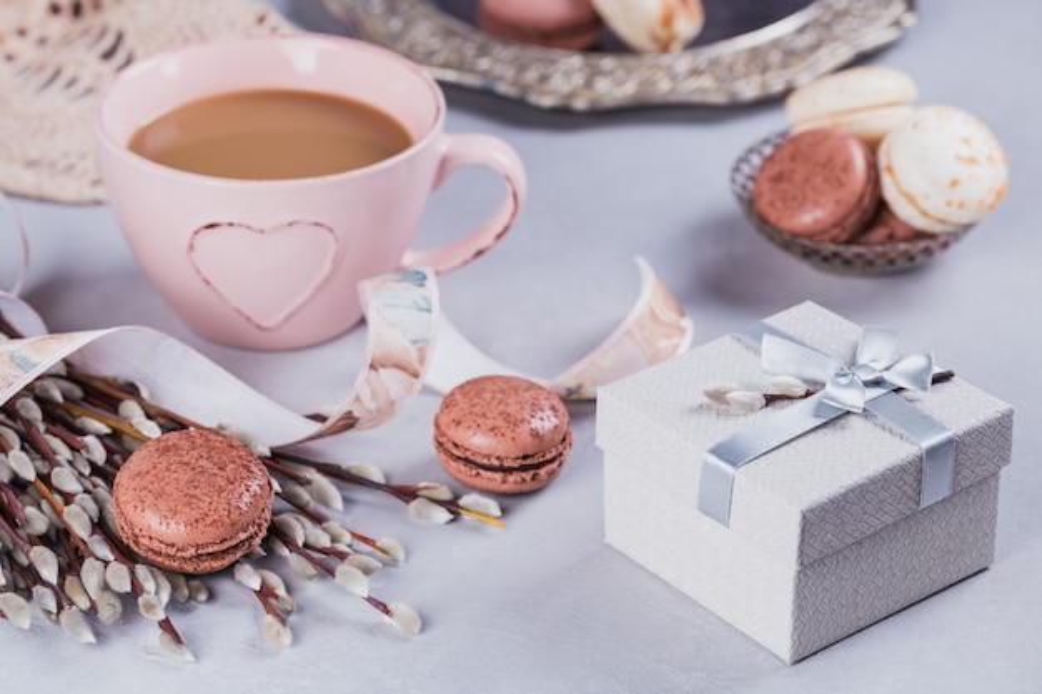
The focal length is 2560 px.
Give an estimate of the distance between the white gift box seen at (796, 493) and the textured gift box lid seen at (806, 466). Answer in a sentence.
The estimated distance from the textured gift box lid seen at (806, 466) to the white gift box seen at (796, 493) is 13 mm.
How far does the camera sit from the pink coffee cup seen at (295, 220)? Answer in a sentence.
Seen from the camera, the pink coffee cup seen at (295, 220) lies at a depth of 815 mm.
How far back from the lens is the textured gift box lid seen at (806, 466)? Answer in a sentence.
The camera depth at the textured gift box lid seen at (806, 466) is 698 mm.
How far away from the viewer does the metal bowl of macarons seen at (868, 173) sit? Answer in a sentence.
The camera depth at the metal bowl of macarons seen at (868, 173) is 862 mm.
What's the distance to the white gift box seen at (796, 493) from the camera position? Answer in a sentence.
The distance from the camera to the white gift box seen at (796, 493) is 687 mm.
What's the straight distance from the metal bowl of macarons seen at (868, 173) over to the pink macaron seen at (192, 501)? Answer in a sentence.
The segment joining the metal bowl of macarons seen at (868, 173) and the pink macaron seen at (192, 501) has a length of 270 mm.
